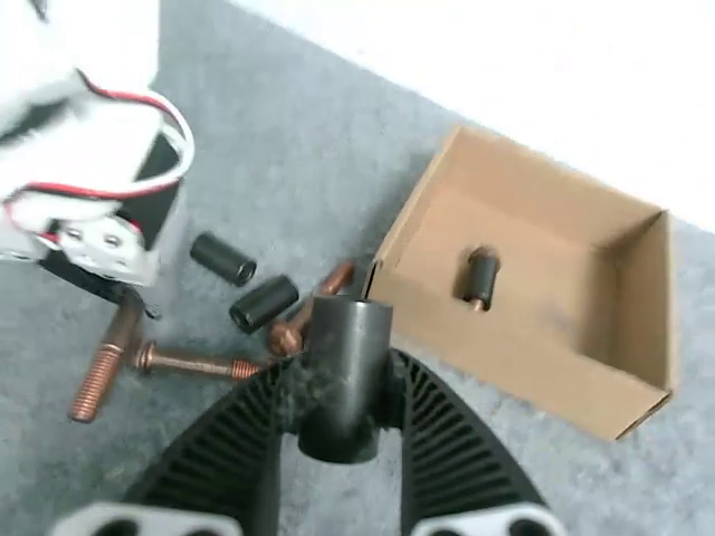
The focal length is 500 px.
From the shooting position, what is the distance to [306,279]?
298 millimetres

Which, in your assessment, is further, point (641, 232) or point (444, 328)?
point (641, 232)

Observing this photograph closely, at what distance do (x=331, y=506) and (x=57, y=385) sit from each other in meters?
0.133

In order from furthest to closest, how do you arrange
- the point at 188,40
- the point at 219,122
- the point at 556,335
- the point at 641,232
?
the point at 188,40 > the point at 219,122 > the point at 641,232 > the point at 556,335

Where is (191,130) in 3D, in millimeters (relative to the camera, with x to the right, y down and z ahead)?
(-131, -101, 370)

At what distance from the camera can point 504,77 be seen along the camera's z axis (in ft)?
1.407

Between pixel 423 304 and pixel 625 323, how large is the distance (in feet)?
0.502

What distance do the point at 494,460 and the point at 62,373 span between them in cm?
21.7

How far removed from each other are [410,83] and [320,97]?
0.093m

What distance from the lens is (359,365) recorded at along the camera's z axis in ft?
0.334

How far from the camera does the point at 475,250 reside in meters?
0.320

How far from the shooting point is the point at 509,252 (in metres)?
0.349

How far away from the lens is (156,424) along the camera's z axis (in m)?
0.223

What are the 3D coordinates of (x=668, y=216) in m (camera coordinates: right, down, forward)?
(0.192, -0.034, 0.327)

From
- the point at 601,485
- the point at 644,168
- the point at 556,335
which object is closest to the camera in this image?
the point at 601,485

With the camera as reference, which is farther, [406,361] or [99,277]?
[99,277]

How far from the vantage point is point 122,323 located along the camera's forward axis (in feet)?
0.693

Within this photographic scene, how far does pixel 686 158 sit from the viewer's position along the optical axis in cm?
39.6

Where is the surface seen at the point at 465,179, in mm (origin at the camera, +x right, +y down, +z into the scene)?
(70, -66, 371)

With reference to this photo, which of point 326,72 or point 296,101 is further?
point 326,72

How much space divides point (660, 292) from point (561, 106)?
0.635 ft

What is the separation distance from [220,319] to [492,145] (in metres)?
0.213

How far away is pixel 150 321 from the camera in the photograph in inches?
10.17
